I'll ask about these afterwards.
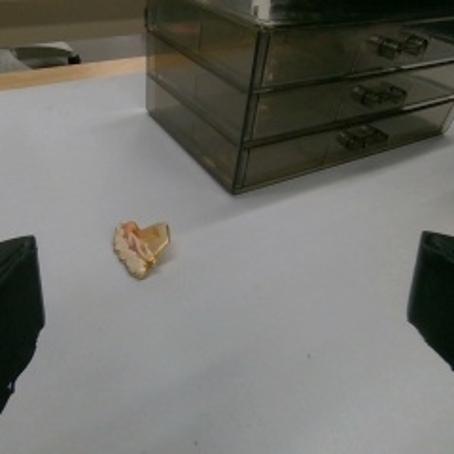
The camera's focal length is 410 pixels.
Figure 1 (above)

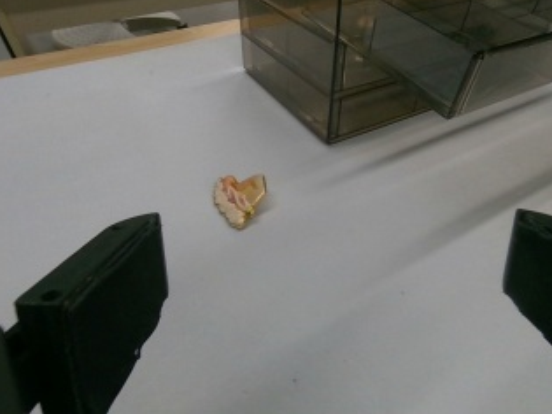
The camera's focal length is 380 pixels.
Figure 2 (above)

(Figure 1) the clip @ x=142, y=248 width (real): 3 cm.
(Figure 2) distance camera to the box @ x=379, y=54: 20 cm.
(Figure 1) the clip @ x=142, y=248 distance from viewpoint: 22 cm.
